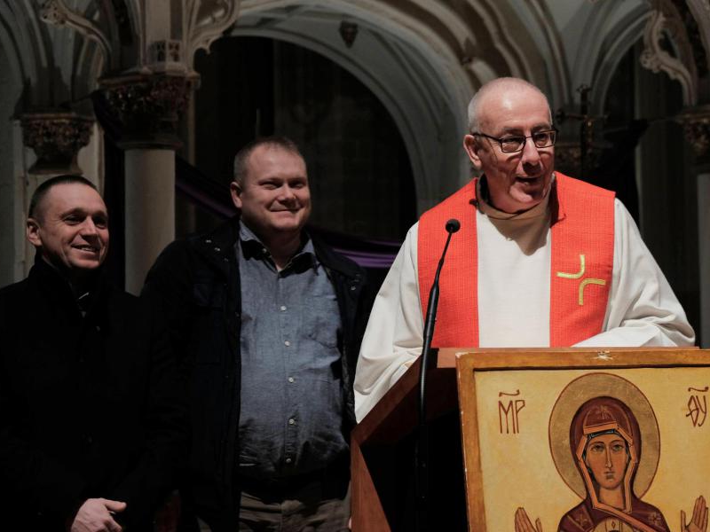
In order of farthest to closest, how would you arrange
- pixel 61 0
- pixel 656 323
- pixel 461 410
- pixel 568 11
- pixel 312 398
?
pixel 568 11
pixel 61 0
pixel 312 398
pixel 656 323
pixel 461 410

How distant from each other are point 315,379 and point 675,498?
4.35 feet

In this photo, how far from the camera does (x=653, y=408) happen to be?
2.43 m

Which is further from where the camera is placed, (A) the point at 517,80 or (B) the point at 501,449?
(A) the point at 517,80

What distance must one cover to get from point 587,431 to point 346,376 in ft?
4.08

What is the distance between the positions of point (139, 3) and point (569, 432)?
242 inches

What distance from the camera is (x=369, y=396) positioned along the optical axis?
10.1 feet

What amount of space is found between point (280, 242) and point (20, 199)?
746 centimetres

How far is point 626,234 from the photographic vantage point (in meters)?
3.16

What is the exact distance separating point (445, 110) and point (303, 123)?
2.43m

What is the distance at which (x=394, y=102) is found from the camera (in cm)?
1323

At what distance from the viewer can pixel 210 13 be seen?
836 centimetres

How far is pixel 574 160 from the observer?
36.5 ft

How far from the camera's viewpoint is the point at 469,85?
37.9 ft

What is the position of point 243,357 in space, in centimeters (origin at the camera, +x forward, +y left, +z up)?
(351, 31, -25)

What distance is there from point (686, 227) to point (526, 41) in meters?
4.92

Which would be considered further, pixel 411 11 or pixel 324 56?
pixel 324 56

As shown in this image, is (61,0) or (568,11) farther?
(568,11)

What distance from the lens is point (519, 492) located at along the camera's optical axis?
2350 mm

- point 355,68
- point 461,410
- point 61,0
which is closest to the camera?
point 461,410

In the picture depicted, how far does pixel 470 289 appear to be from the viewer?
3184 mm

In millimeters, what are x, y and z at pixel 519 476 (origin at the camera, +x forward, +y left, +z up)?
(2360, -304, -390)

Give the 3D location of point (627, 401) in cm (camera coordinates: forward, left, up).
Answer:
(242, -52, -26)
